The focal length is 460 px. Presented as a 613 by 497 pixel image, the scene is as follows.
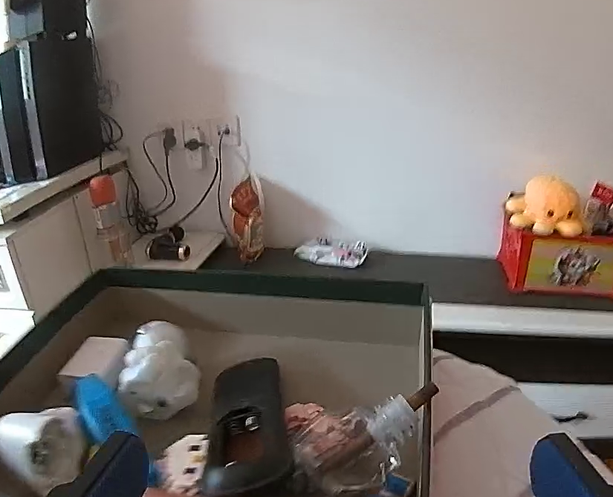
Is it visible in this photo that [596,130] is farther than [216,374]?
Yes

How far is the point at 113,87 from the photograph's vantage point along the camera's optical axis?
1.258 m

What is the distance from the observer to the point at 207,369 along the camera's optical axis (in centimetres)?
32.6

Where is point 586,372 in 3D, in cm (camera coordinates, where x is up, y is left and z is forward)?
(-27.3, -65.1, 89.4)

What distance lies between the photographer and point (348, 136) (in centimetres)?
119.2

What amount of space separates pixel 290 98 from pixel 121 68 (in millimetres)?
533

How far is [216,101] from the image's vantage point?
1223 millimetres

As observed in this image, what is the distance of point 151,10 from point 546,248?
1235mm

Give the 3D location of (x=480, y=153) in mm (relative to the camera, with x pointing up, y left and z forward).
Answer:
(262, -452, 1134)

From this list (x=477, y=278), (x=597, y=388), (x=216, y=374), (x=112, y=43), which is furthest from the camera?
(x=112, y=43)

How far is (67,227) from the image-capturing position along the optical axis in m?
1.062

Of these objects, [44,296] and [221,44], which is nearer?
[44,296]

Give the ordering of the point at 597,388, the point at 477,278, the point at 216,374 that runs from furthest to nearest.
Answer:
the point at 477,278
the point at 597,388
the point at 216,374

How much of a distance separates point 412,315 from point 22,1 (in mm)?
1240

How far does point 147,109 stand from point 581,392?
1.388 meters

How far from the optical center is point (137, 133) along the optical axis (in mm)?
1300

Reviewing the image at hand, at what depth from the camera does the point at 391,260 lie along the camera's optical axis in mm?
1222

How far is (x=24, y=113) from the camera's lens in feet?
3.178

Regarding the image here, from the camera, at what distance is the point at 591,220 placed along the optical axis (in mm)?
1018

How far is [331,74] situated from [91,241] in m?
0.767

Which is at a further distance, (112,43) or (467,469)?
(112,43)

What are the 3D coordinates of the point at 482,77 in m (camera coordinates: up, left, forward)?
(0.452, -0.439, 1.060)

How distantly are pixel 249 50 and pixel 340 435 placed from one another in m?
1.138
